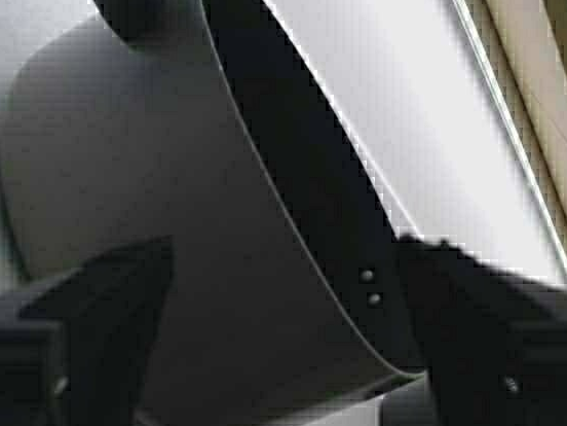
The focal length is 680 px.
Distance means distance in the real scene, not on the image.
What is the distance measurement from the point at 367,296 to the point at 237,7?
230mm

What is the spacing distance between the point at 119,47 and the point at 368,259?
0.923 ft

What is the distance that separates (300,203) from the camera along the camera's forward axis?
0.548 m

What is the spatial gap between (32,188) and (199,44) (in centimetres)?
9.7

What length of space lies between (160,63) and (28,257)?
0.337 feet

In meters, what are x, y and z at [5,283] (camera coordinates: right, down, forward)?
(-0.114, 0.029, 0.281)

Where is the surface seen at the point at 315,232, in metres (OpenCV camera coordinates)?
(0.026, 0.015, 0.546)

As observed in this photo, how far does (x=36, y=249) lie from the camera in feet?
0.969

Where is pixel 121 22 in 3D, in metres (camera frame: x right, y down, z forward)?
(-0.073, -0.086, 0.311)

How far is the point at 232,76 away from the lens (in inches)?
19.45

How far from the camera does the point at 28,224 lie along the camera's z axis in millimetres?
303

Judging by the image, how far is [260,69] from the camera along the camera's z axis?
19.67 inches

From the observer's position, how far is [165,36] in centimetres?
31.0

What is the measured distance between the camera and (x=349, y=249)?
1.778 ft

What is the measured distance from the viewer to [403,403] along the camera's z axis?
0.732 m

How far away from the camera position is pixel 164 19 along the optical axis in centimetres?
31.4
